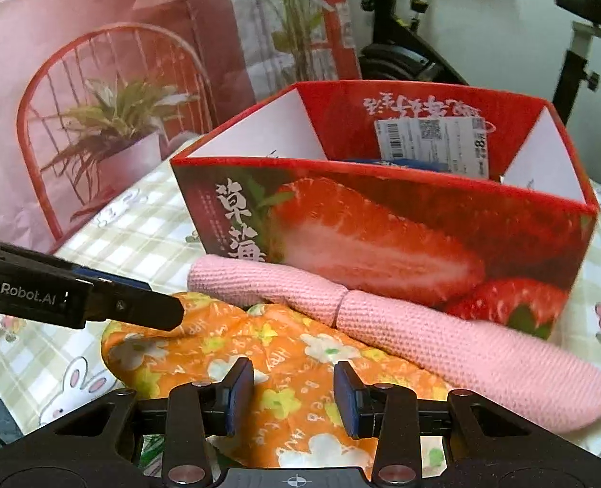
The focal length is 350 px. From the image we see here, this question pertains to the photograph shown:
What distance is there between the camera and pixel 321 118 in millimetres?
441

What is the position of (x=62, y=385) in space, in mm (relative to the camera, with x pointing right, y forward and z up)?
(-231, 270, -131)

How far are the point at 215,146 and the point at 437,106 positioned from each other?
0.791 feet

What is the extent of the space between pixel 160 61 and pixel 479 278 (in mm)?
691

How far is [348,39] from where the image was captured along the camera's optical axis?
93.7 centimetres

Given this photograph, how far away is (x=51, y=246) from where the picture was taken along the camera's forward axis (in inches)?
22.73

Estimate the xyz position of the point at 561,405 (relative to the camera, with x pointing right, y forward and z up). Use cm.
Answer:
(15.4, 15.1, -8.8)

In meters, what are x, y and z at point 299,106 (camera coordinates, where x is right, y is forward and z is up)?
(-0.001, 0.431, 0.175)

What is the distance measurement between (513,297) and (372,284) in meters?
0.101

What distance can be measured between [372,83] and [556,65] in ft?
3.188

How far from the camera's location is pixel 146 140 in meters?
0.662

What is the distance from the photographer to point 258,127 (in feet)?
1.216

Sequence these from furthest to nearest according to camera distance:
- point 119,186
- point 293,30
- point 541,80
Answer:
point 541,80 → point 293,30 → point 119,186

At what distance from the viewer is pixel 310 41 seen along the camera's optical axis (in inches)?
33.75

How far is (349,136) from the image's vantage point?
0.437m

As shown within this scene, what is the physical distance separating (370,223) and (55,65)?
2.042 feet

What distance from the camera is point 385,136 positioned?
41.2cm

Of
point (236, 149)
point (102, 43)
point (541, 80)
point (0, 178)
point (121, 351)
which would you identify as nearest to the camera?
point (121, 351)

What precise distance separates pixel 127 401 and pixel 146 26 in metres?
0.728

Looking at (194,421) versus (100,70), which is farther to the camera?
(100,70)

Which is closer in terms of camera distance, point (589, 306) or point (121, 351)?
point (121, 351)

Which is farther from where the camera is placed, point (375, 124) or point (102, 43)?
point (102, 43)

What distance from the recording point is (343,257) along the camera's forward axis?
0.829 ft
